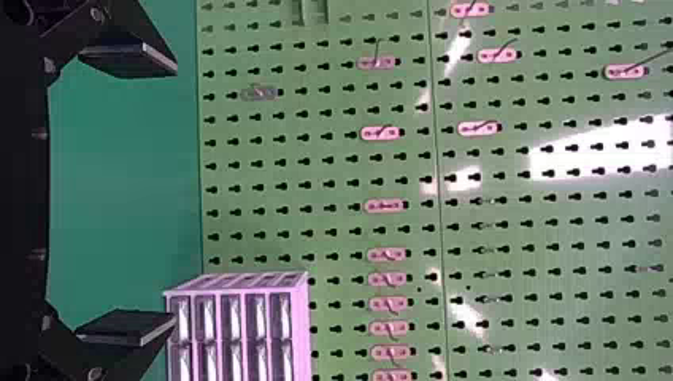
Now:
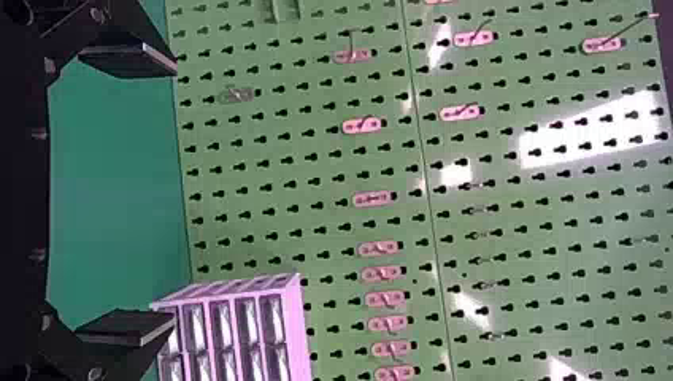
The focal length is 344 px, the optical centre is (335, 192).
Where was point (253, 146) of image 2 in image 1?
[271, 145]
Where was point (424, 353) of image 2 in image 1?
[422, 359]
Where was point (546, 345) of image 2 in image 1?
[543, 362]
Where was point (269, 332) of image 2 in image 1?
[276, 329]
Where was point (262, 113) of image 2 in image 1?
[283, 113]
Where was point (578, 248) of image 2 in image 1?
[583, 271]
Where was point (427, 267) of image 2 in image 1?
[433, 277]
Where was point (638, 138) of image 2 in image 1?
[652, 168]
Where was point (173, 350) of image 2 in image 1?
[183, 337]
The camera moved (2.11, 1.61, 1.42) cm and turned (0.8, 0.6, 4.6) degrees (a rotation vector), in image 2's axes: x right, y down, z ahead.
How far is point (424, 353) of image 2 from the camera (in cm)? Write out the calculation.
Same point in image 1: (422, 359)
Lens distortion: small
Without the rotation = (422, 359) rotated by (-0.8, -0.6, -4.6) degrees = (432, 357)
Parallax in x = 432 - 424 = 8 px, too small to triangulate
Estimated depth ≈ 68.1 cm
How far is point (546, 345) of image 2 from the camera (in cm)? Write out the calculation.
Same point in image 1: (543, 362)
Lens distortion: small
Without the rotation = (543, 362) rotated by (-0.8, -0.6, -4.6) degrees = (553, 350)
Parallax in x = 553 - 546 = 7 px, too small to triangulate
Estimated depth ≈ 67.2 cm
